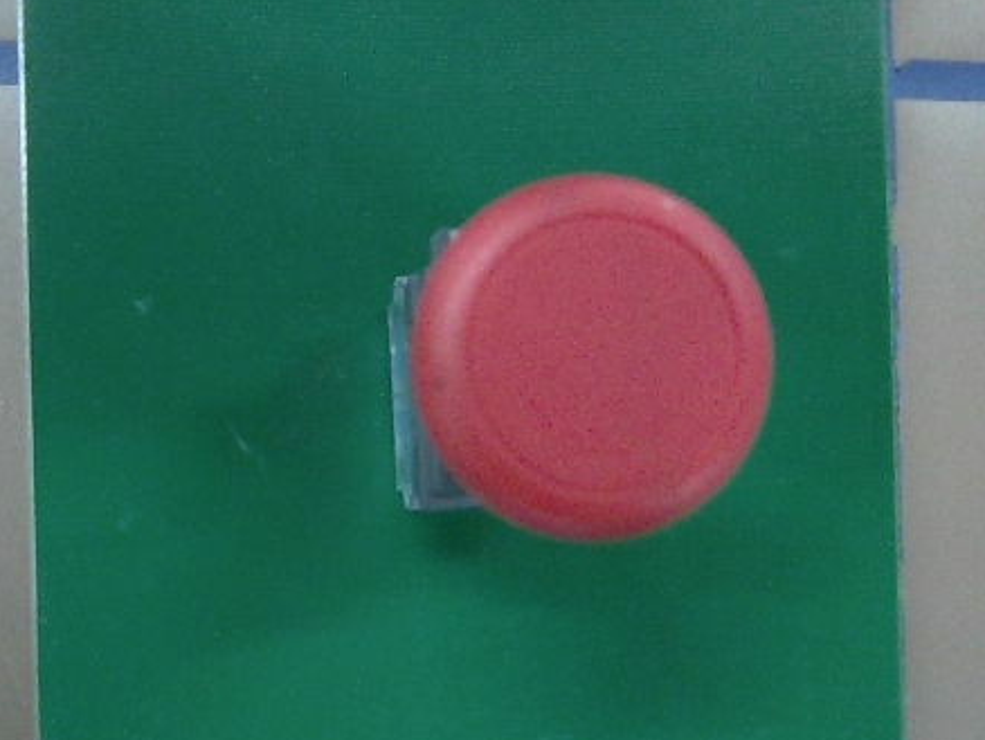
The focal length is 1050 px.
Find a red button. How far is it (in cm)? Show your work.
Location: (592, 352)
Edges: (592, 176), (592, 538)
Size in the image = 538 − 176 = 362 px
Physical size ≈ 4.5 cm
Depth = focal length × physical size / size in the image = 1050 × 4.5 / 362 = 13.1 cm
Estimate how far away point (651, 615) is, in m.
0.182
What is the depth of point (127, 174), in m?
0.173
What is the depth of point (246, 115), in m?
0.175
